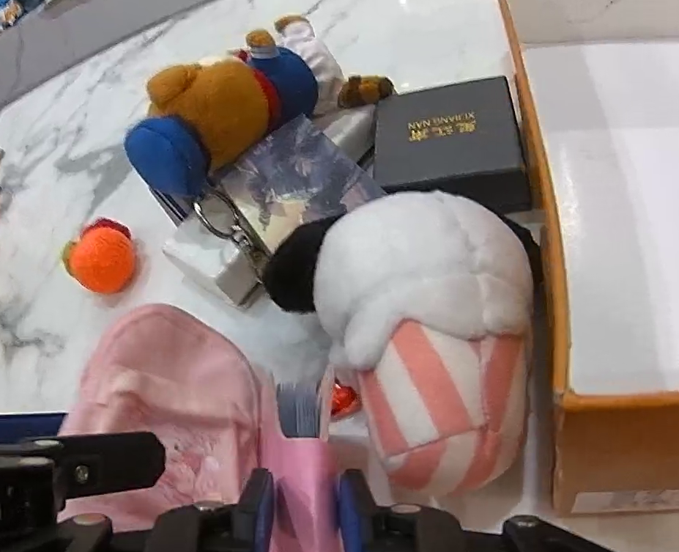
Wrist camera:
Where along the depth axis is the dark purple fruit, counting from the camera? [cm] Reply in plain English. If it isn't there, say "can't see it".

can't see it

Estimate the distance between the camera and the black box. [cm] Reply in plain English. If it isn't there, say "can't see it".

Around 25.0 cm.

